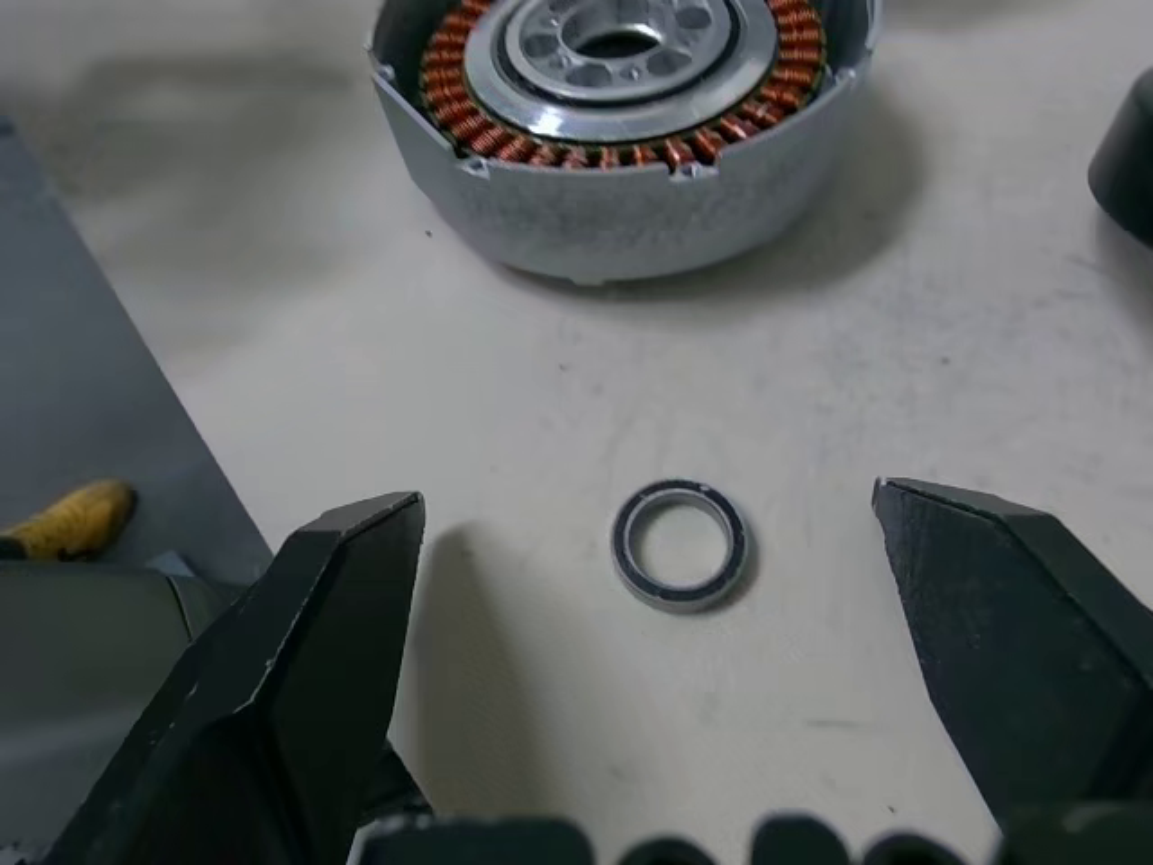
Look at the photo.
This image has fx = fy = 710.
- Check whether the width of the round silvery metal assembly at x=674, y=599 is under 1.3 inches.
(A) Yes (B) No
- A
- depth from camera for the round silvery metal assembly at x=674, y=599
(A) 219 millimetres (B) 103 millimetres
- B
